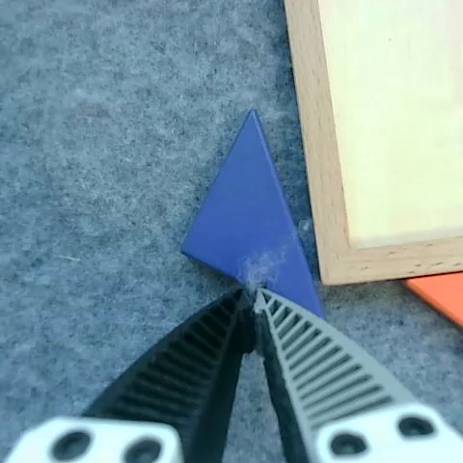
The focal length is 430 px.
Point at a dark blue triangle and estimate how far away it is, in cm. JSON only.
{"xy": [247, 217], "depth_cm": 12.2}
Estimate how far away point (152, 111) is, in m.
0.13
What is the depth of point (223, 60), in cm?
13.4
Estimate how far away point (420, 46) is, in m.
0.13
